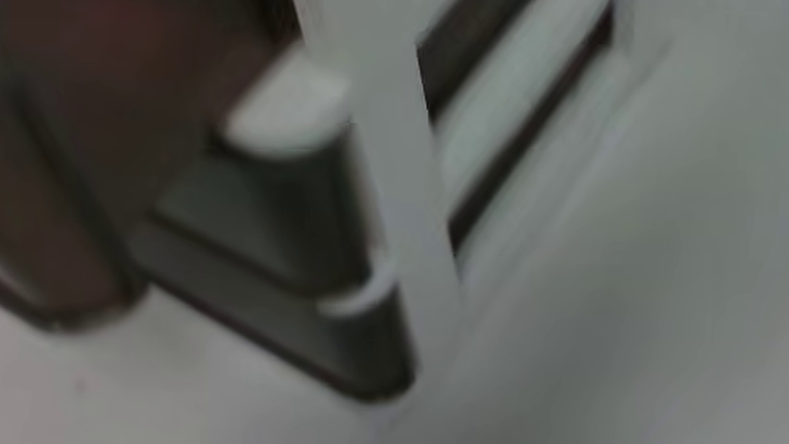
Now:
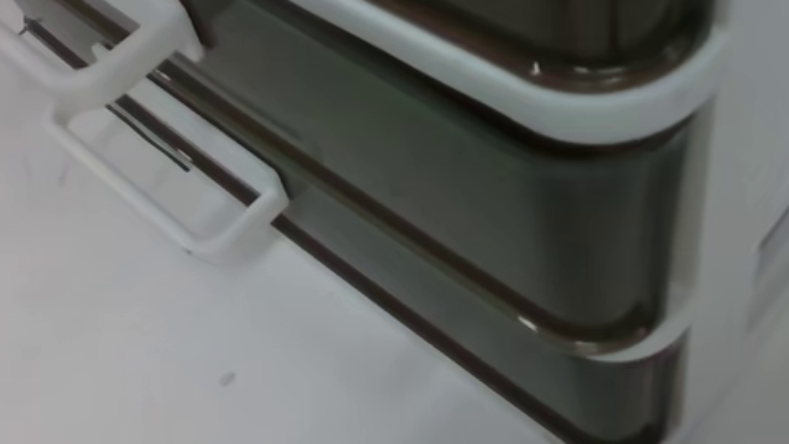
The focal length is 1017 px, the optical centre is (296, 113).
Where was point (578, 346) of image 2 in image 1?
[318, 305]
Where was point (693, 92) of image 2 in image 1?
[330, 114]
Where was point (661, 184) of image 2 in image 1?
[333, 175]
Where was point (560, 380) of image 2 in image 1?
[324, 340]
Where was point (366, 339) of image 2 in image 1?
[192, 341]
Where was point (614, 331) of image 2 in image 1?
[340, 288]
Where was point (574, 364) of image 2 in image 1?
[327, 322]
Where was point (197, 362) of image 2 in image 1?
[55, 376]
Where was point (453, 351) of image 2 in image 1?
[258, 339]
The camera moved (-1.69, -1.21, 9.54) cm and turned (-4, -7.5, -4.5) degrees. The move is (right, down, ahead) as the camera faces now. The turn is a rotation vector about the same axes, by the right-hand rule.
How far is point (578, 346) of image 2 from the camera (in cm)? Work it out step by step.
Same point in image 1: (318, 305)
Lens distortion: small
Corrected for the turn = (318, 305) rotated by (4, 7.5, 4.5) degrees = (439, 240)
Disparity in x = 439 - 578 = -139 px
Pixels from centre = 439 - 296 = 143 px
Depth = (focal length * move right - pixels from centre * move ahead) / disparity = (1017 * (-1.69) - 143 * 9.54) / (-139) = (-1718.73 - 1364.22) / (-139) = -3082.95 / (-139) = 22.2 cm
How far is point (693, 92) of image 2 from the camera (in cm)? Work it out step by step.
Same point in image 1: (330, 114)
Lens distortion: small
Corrected for the turn = (330, 114) rotated by (4, 7.5, 4.5) degrees = (467, 50)
Disparity in x = 467 - 693 = -226 px
Pixels from centre = 467 - 296 = 171 px
Depth = (focal length * move right - pixels from centre * move ahead) / disparity = (1017 * (-1.69) - 171 * 9.54) / (-226) = (-1718.73 - 1631.34) / (-226) = -3350.07 / (-226) = 14.8 cm
